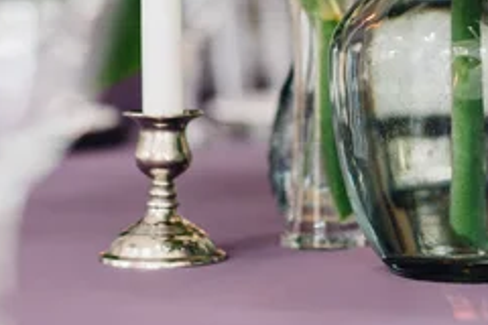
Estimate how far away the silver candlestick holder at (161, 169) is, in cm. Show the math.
Edge pixels: (163, 117), (163, 269)
True size ≈ 9.2 cm
Size in pixels = 269 - 117 = 152 px
Focal length ≈ 2570 px
Depth = focal length * true size / size in pixels = 2570 * 9.2 / 152 = 155.6 cm
